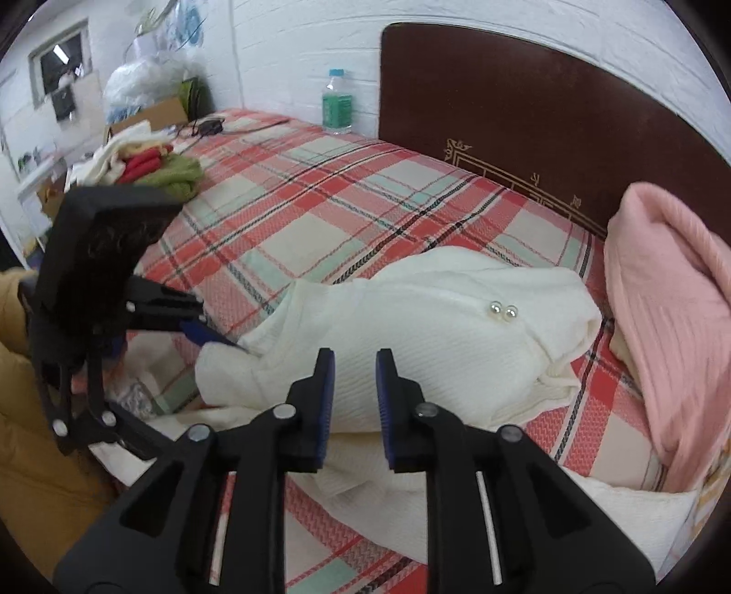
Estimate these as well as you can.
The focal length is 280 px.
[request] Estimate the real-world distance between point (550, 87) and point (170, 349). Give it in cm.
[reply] 53.7 centimeters
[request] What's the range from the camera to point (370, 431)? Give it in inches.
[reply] 5.6 inches
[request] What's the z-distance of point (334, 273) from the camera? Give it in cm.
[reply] 25.8 centimeters
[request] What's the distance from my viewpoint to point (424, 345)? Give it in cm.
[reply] 14.6 centimeters
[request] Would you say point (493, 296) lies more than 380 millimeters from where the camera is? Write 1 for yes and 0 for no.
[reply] 0
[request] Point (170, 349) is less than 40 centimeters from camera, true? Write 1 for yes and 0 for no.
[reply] 1
